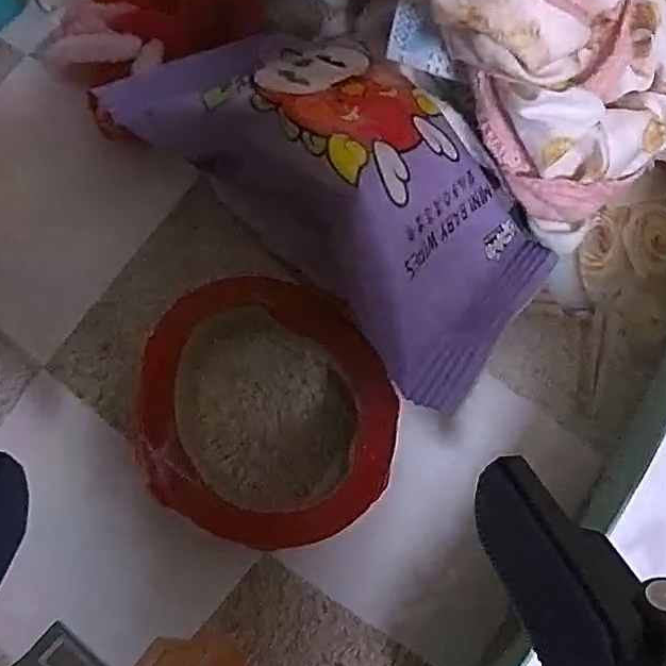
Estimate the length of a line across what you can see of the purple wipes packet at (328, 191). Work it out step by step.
True span: about 4.9 cm
Edge pixels: (274, 251), (420, 90)
Apparent span = sqrt((420 - 274)^2 + (251 - 90)^2) = 217 px
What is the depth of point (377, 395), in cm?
12.9
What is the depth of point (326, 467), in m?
0.140
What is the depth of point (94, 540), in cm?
13.9
